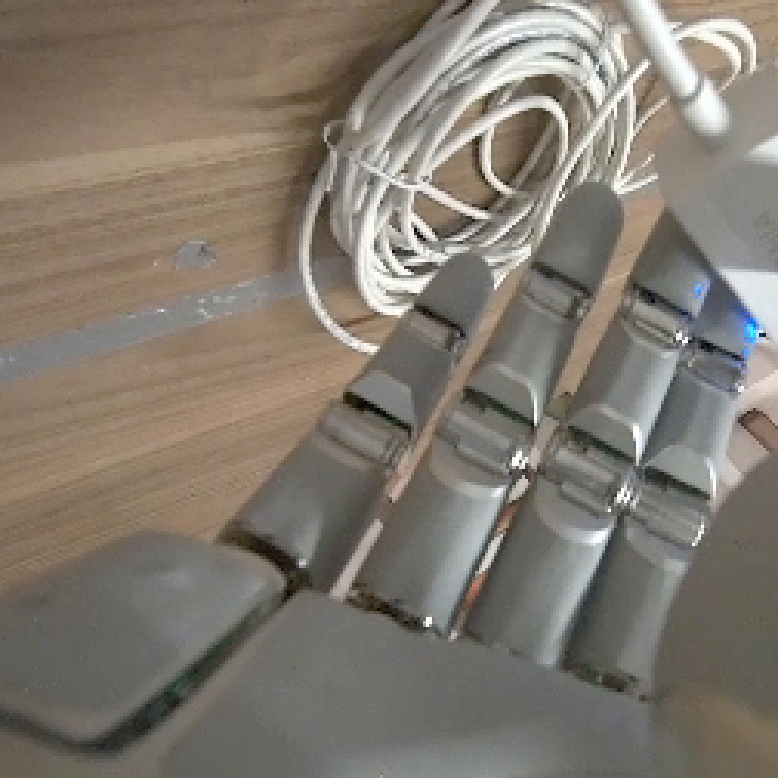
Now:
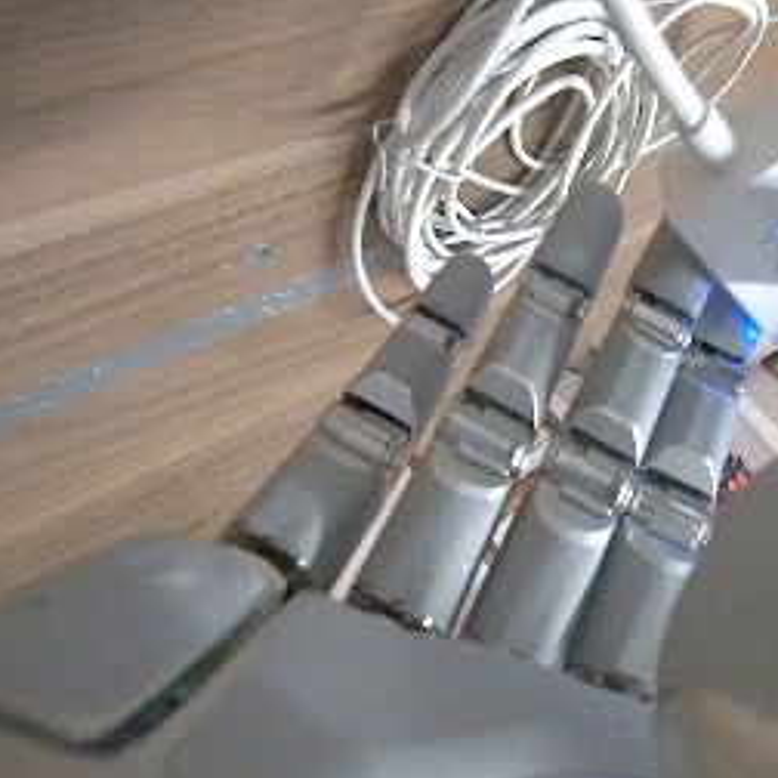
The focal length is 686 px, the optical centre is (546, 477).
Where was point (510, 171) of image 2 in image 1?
[479, 195]
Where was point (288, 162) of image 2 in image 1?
[229, 154]
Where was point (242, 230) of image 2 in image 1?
[175, 222]
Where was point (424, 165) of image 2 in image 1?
[377, 169]
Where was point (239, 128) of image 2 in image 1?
[172, 109]
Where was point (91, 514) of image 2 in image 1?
out of view
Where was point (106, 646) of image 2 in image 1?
on the gripper
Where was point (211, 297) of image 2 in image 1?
[139, 294]
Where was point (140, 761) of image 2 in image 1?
on the gripper
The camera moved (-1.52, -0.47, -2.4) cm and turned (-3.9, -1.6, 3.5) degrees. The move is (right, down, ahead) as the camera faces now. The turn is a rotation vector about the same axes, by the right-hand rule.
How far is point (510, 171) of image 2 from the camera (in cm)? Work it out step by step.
In image 1: (479, 195)
Lens distortion: small, but non-square pixels can throw off triangulation
Estimated depth ≈ 38.3 cm
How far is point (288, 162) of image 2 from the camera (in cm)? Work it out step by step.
In image 1: (229, 154)
Lens distortion: small, but non-square pixels can throw off triangulation
Estimated depth ≈ 28.1 cm
